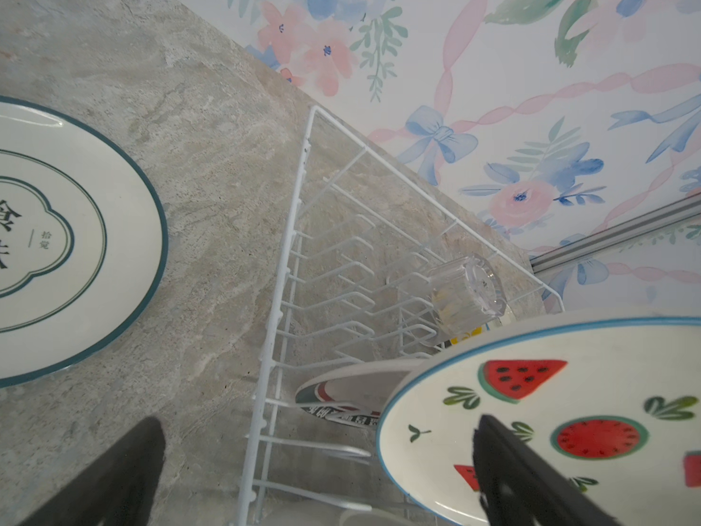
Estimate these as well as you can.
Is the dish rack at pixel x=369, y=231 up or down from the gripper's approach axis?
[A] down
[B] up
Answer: A
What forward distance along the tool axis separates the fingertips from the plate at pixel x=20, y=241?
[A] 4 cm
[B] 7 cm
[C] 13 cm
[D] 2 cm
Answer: C
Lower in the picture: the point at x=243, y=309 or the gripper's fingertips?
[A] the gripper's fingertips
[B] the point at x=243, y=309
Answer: A
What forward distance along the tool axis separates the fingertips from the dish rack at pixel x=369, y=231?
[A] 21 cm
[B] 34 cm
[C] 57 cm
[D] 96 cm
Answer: B
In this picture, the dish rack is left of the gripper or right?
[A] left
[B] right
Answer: B
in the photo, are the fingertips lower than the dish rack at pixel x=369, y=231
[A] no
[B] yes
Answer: B
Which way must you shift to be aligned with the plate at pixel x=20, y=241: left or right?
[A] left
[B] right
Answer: A
